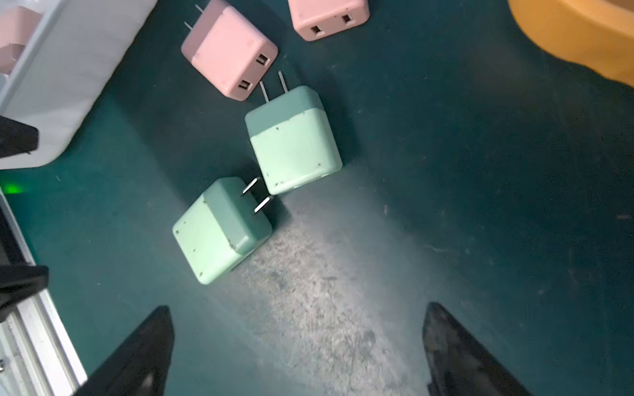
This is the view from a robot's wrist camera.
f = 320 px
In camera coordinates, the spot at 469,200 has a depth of 16.8 cm.
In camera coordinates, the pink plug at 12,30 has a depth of 22.4 cm.
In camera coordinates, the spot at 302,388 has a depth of 19.9 cm.
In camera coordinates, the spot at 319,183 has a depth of 18.8 cm.
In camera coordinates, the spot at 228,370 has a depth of 21.3 cm.
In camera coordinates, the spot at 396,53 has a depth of 17.2 cm.
